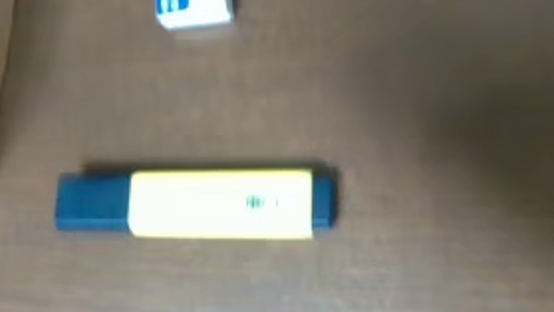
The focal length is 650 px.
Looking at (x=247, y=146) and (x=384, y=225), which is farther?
(x=247, y=146)

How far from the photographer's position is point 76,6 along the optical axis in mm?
312

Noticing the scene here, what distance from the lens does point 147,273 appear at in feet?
0.90

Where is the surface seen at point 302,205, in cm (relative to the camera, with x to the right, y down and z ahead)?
(1.1, 2.0, 25.3)

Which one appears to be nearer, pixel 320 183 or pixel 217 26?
pixel 320 183

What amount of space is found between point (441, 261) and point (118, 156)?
14.6 cm

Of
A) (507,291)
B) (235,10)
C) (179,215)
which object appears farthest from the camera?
(235,10)

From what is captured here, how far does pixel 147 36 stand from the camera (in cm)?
30.0

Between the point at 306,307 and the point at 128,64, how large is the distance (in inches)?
5.34

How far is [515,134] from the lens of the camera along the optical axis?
25.4 centimetres

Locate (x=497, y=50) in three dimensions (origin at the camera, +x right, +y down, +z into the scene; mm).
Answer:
(92, -44, 263)

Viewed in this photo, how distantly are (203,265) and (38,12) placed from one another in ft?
0.48

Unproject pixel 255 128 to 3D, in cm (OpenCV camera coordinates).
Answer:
(-0.9, -1.2, 27.9)

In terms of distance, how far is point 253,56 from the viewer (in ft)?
0.94

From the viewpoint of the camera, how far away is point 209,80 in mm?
288

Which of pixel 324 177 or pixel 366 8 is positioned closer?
pixel 324 177

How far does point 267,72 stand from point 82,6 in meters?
0.10

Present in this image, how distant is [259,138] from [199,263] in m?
0.06

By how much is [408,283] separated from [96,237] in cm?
13.4

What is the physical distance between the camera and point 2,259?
291mm

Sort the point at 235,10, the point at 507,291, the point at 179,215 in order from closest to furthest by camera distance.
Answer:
the point at 507,291 → the point at 179,215 → the point at 235,10

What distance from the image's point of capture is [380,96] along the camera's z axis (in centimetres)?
26.9

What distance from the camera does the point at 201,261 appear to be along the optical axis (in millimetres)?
271
